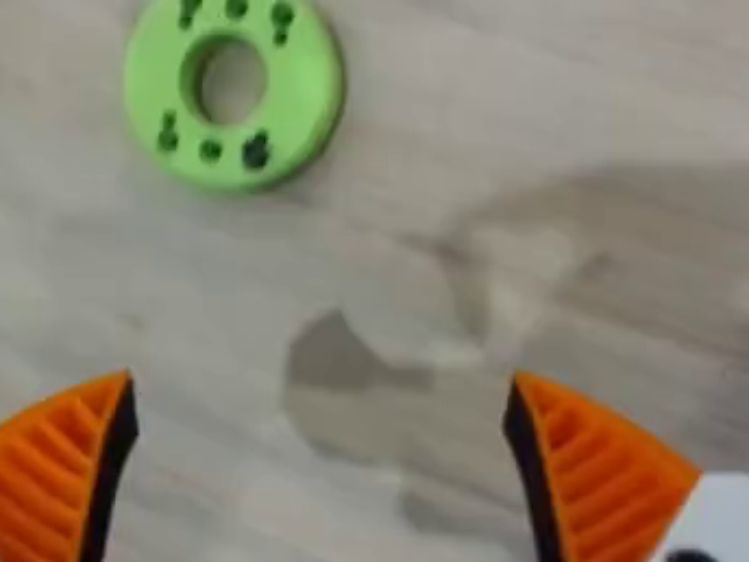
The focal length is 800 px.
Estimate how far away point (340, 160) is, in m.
0.341
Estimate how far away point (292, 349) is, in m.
0.359
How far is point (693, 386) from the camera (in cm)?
32.6
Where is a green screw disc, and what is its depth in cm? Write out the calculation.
Position in the image: (225, 7)
Opposite edges: (125, 80), (342, 80)
Size in pixels = 342 − 125 = 217 px
Real size ≈ 9.3 cm
Depth = focal length × real size ÷ size in pixels = 800 × 9.3 ÷ 217 = 34.3 cm
